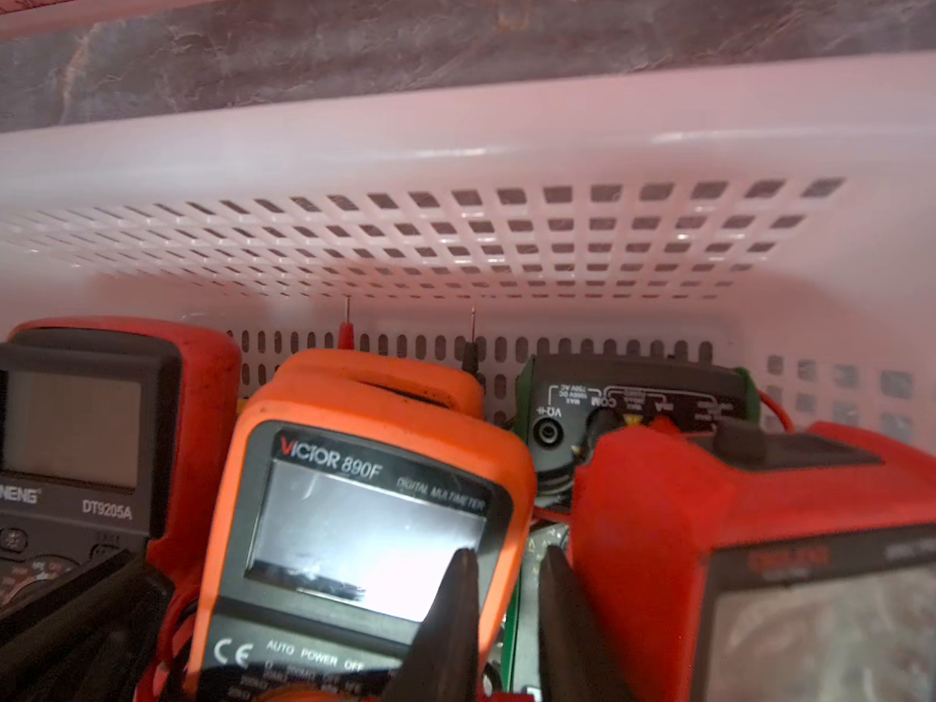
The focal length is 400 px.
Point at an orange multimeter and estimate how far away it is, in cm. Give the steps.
Location: (369, 479)
Endpoints: (214, 517), (517, 569)
Size in the image = √((517 - 214)² + (569 - 517)²) = 307 px
Real size ≈ 7.9 cm
Depth = focal length · real size / size in the image = 400 · 7.9 / 307 = 10.3 cm
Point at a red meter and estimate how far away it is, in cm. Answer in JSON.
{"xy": [789, 568], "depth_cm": 6.1}
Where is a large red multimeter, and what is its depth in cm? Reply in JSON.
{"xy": [108, 398], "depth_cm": 14.0}
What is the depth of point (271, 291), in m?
0.185
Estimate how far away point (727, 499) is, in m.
0.062
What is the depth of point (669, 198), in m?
0.089
